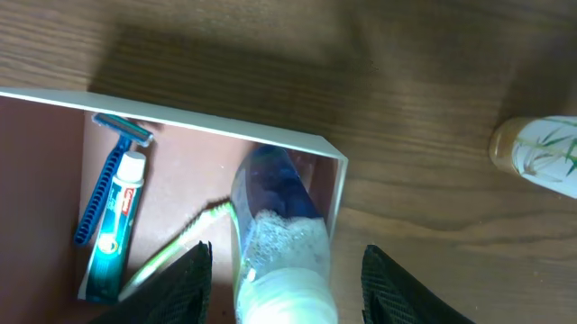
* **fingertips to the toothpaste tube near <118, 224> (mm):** 177
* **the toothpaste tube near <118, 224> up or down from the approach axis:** down
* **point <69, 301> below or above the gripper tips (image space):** below
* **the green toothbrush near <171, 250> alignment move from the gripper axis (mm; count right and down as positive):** -96, 98
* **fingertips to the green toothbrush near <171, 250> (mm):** 180
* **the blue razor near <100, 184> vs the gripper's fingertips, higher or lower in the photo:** higher
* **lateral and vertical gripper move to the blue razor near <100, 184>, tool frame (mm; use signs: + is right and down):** -143, 38
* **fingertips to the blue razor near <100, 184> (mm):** 192
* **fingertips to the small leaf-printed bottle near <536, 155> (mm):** 195
